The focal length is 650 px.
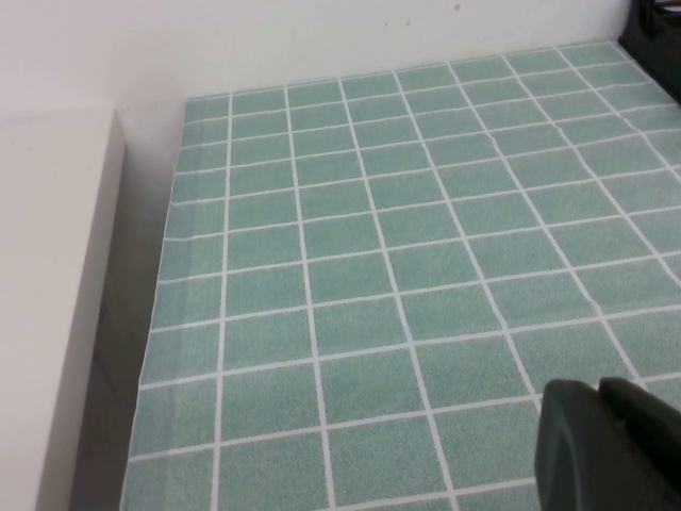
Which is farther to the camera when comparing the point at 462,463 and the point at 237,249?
the point at 237,249

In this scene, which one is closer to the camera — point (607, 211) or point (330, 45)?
point (607, 211)

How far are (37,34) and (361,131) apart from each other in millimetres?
273

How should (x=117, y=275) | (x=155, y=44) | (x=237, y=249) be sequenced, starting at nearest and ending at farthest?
(x=237, y=249), (x=155, y=44), (x=117, y=275)

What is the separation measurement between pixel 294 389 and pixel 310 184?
0.627 feet

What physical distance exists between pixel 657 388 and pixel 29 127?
0.521 m

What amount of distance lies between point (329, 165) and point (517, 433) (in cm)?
26.5

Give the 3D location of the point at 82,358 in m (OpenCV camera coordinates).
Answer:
(-0.151, 0.056, 0.378)

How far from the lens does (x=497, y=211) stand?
448mm

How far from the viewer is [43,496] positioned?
0.977 ft

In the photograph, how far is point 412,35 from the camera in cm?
59.6

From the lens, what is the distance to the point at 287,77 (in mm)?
600

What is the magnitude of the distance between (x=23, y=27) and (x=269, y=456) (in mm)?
413

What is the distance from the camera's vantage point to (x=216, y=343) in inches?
14.65

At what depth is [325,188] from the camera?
482 mm

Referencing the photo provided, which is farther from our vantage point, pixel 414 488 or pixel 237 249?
pixel 237 249

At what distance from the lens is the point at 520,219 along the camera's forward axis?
44.0 cm

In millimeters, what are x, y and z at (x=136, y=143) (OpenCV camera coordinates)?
(-193, -111, 610)

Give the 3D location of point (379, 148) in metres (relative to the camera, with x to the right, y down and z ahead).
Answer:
(0.029, -0.091, 0.520)

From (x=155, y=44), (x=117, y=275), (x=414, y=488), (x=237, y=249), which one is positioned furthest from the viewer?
(x=117, y=275)

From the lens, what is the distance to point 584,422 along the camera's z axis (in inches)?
3.77

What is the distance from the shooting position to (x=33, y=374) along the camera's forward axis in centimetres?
34.7

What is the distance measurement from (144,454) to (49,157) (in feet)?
0.994
